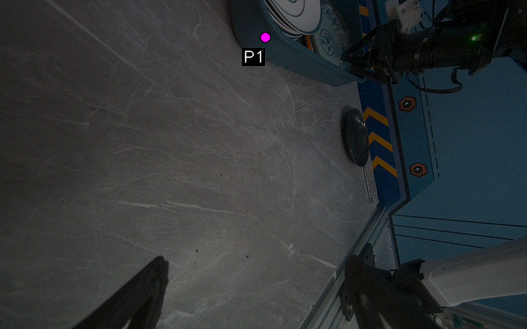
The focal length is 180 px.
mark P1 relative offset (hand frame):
Right 0.015 metres, then up 0.115 metres, then forward 0.215 metres
